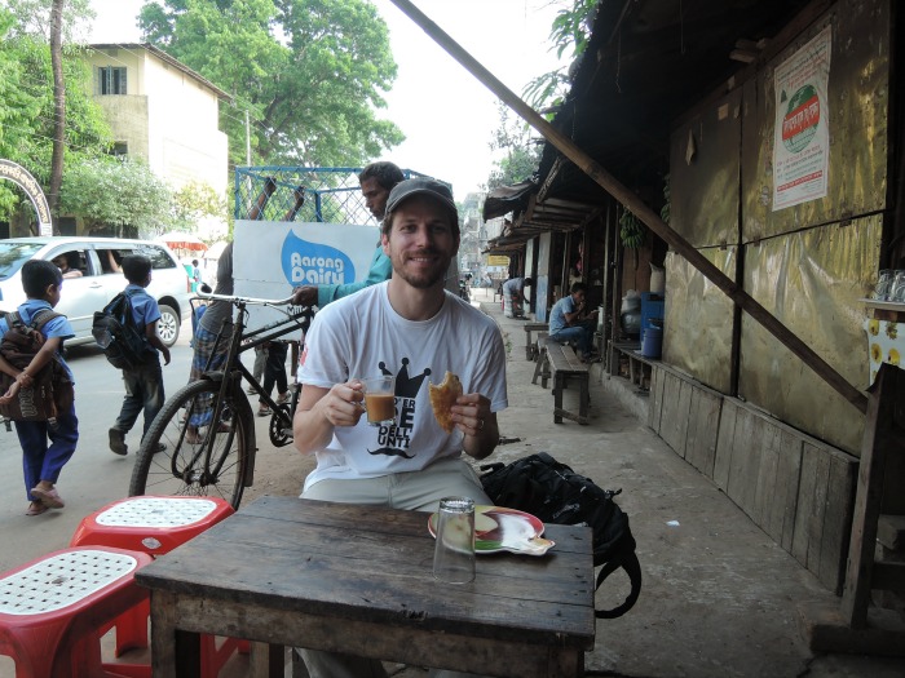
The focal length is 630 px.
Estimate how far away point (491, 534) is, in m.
1.771
